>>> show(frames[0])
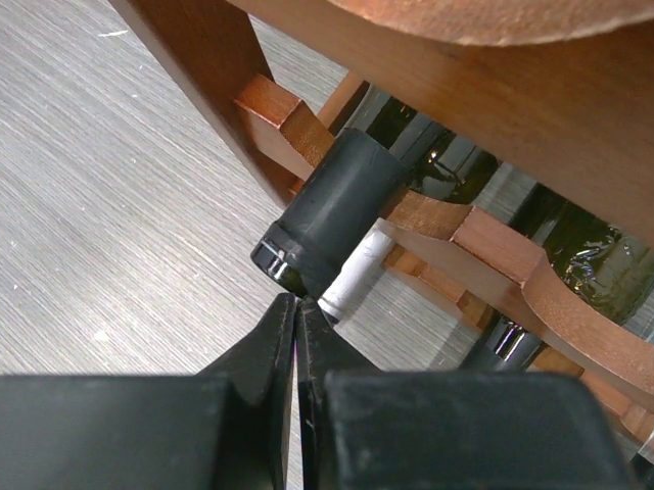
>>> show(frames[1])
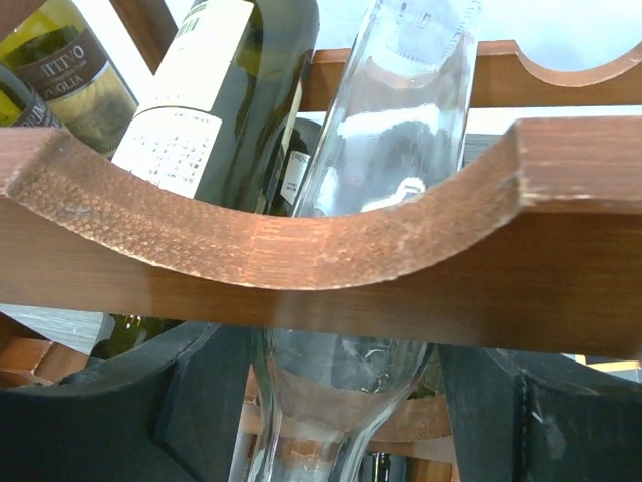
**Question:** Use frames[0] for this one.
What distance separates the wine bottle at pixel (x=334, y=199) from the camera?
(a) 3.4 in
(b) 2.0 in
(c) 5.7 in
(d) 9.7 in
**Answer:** c

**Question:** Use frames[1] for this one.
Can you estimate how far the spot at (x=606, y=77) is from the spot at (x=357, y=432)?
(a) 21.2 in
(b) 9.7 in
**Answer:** b

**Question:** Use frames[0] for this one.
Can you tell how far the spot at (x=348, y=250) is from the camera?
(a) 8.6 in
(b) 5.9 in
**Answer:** b

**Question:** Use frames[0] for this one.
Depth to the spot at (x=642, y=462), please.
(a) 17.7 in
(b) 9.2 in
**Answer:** b

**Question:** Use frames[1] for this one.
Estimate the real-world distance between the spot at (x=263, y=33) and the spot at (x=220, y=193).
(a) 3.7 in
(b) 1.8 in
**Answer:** a

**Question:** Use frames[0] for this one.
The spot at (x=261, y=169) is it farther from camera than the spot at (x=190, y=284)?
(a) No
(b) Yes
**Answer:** a

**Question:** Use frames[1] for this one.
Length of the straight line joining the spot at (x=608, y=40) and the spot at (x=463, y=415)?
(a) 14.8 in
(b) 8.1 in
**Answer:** a

